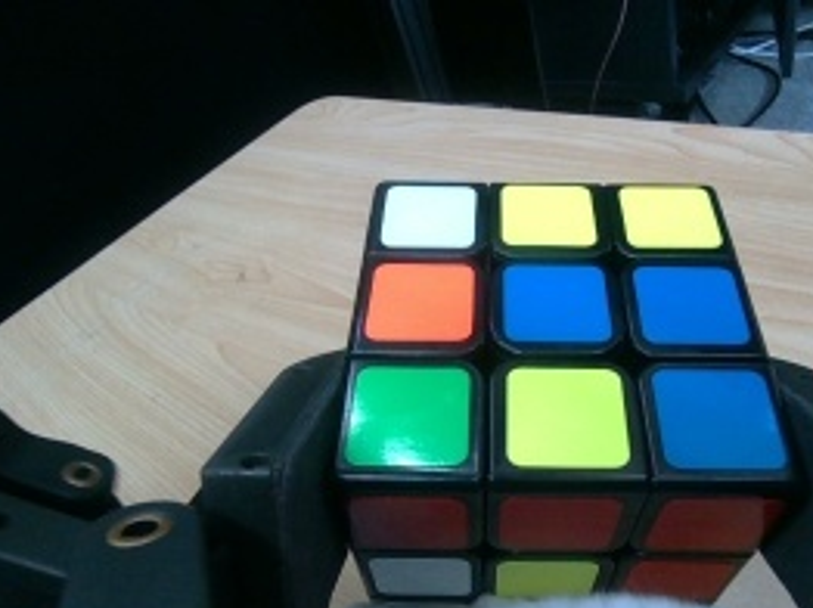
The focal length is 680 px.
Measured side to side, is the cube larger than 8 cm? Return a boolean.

False

